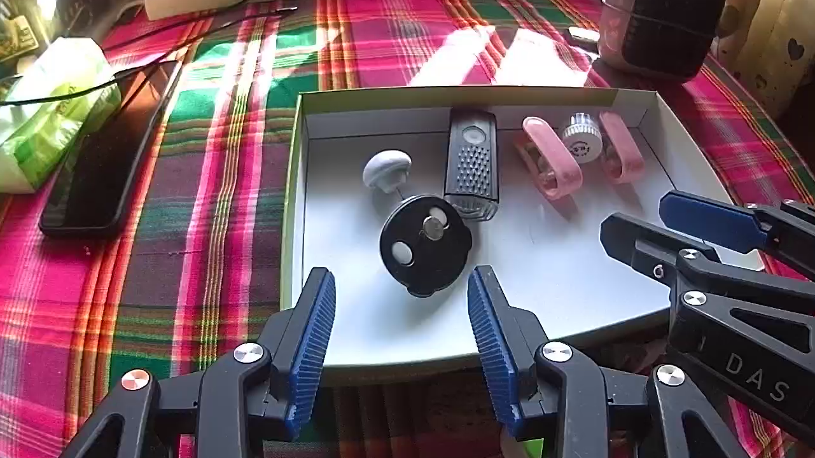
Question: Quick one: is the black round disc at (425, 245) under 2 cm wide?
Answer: No.

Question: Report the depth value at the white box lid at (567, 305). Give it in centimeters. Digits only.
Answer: 17

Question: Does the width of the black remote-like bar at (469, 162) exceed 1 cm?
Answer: Yes.

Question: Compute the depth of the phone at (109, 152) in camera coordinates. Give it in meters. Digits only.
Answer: 0.21

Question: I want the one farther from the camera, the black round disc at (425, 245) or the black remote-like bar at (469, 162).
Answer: black remote-like bar

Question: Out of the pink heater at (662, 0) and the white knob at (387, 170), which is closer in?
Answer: white knob

